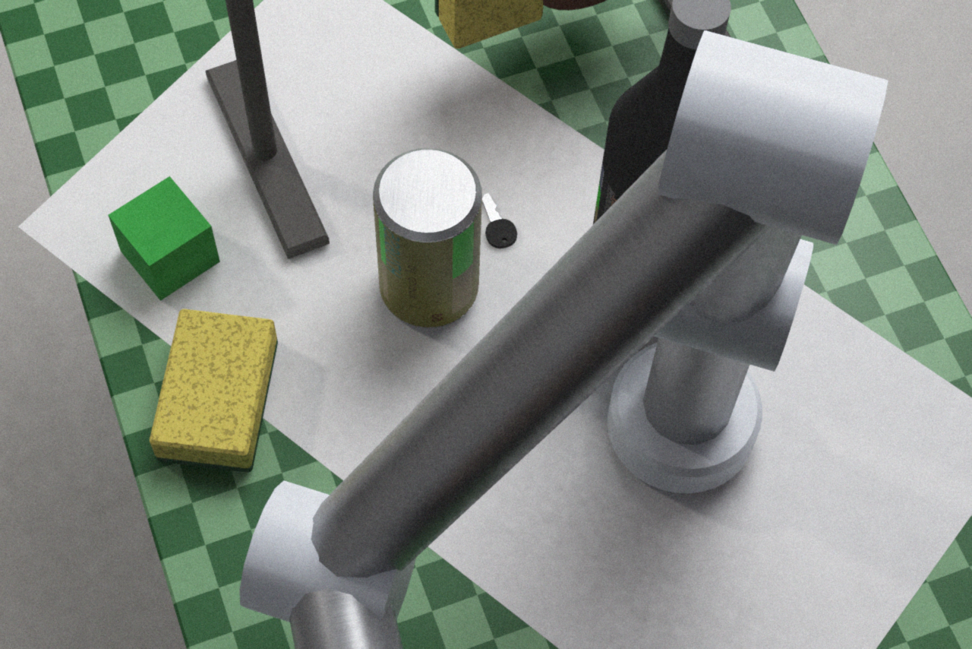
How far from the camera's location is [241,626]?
40.49 inches

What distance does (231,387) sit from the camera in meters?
1.066

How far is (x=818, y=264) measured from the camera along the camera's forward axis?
1.150 metres

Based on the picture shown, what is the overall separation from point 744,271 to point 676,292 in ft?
0.243

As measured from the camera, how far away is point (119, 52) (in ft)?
3.989

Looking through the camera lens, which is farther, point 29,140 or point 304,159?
point 29,140

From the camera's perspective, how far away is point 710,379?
0.966m

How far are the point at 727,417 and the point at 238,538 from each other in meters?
0.309

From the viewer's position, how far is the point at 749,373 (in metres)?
1.077

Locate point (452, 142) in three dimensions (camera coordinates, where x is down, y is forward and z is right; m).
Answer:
(-0.127, 1.187, -0.024)

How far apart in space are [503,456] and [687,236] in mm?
162

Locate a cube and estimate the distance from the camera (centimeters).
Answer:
(165, 238), 109.3 centimeters

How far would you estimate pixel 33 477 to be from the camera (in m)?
1.756

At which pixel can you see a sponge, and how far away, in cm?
(214,390), 106.4 cm

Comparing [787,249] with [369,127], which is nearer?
[787,249]

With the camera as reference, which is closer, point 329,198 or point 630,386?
point 630,386

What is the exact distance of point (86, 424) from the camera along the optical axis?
1.784m

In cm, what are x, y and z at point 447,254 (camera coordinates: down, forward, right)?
(-4.3, 103.4, -2.3)

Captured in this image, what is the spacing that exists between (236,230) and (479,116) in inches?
7.44
